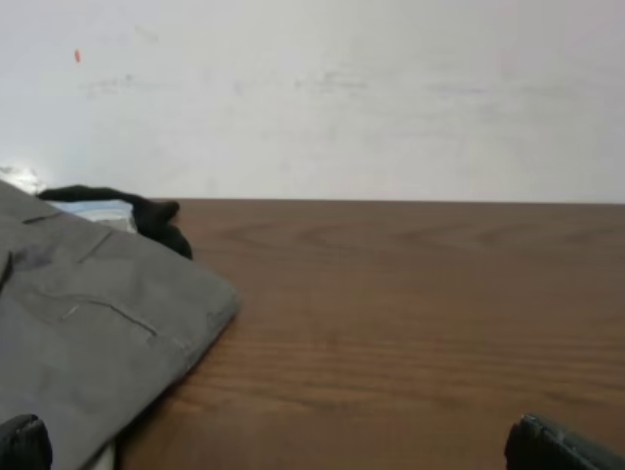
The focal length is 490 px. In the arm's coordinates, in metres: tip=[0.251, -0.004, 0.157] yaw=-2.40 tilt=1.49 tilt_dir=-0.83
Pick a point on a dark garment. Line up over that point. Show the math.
Dark garment: pixel (153, 229)
Where the gripper would land: below the picture
Gap right in the picture: about -0.125 m
Gap up in the picture: about 0.370 m
Picture right, in the arm's axes = (cos(yaw), sin(yaw)) = (cos(-2.40), sin(-2.40)) = (-0.737, -0.675)
Picture up, in the arm's axes = (-sin(yaw), cos(yaw)) = (0.675, -0.737)
Move = gap right * picture right + gap up * picture up = -0.125 * (-0.737, -0.675) + 0.370 * (0.675, -0.737) = (0.342, -0.188) m
Goal = tip + move = (0.251, -0.004) + (0.342, -0.188) = (0.593, -0.192) m
Length of the move = sqrt(0.342^2 + (-0.188)^2) = 0.390 m
Already lined up (within 0.02 m)? 0.390 >= 0.02, so no
